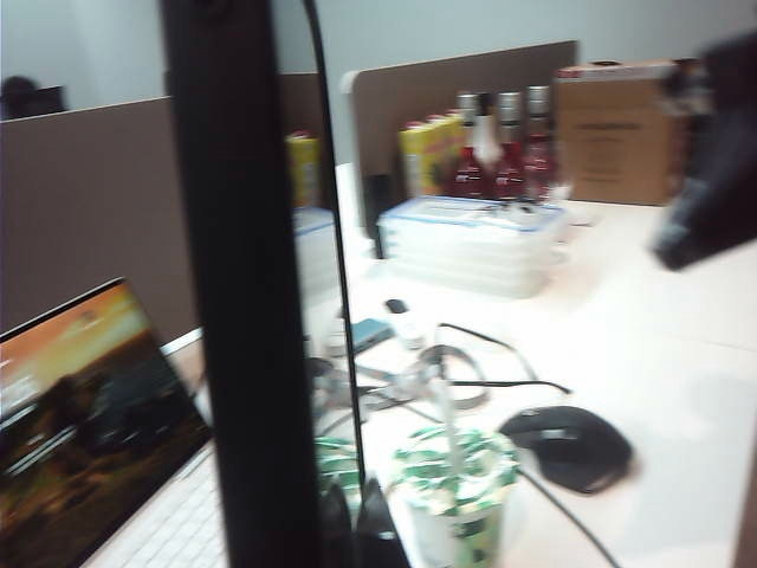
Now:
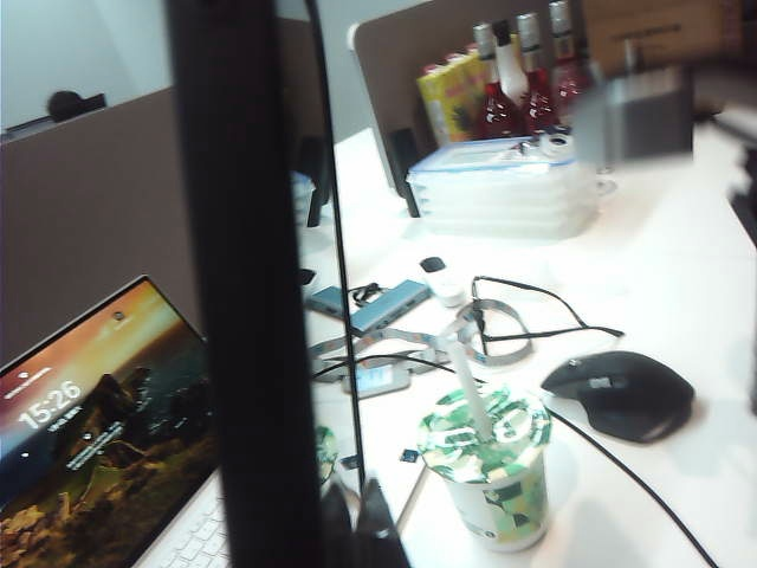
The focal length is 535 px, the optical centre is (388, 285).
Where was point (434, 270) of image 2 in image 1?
[397, 312]
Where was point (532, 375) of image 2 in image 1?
[487, 421]
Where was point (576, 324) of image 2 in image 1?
[530, 378]
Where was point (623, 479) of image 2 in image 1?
[570, 527]
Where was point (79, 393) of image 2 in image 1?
[33, 393]
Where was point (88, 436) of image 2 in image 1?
[35, 439]
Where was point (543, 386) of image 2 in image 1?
[499, 432]
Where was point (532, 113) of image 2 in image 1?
[502, 180]
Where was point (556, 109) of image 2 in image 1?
[524, 180]
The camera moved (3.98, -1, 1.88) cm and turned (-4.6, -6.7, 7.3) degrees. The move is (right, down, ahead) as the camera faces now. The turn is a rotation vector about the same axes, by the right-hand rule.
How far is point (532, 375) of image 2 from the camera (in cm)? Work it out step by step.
In image 1: (487, 421)
Lens distortion: small
Without the rotation = (487, 421) rotated by (4.6, 6.7, -7.3) degrees = (565, 362)
Disparity in x = 565 - 532 = 33 px
Pixels from centre = 565 - 388 = 177 px
Depth = (focal length · move right - pixels from centre · move ahead) / disparity = (535 · 3.98 - 177 · 1.88) / 33 = (2129.3 - 332.76) / 33 = 1796.54 / 33 = 54.4 cm
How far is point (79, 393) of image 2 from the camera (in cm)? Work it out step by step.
In image 1: (33, 393)
Lens distortion: small
Without the rotation = (33, 393) rotated by (4.6, 6.7, -7.3) degrees = (134, 380)
Disparity in x = 134 - 79 = 55 px
Pixels from centre = 134 - 388 = -254 px
Depth = (focal length · move right - pixels from centre · move ahead) / disparity = (535 · 3.98 - (-254) · 1.88) / 55 = (2129.3 - (-477.52)) / 55 = 2606.82 / 55 = 47.4 cm
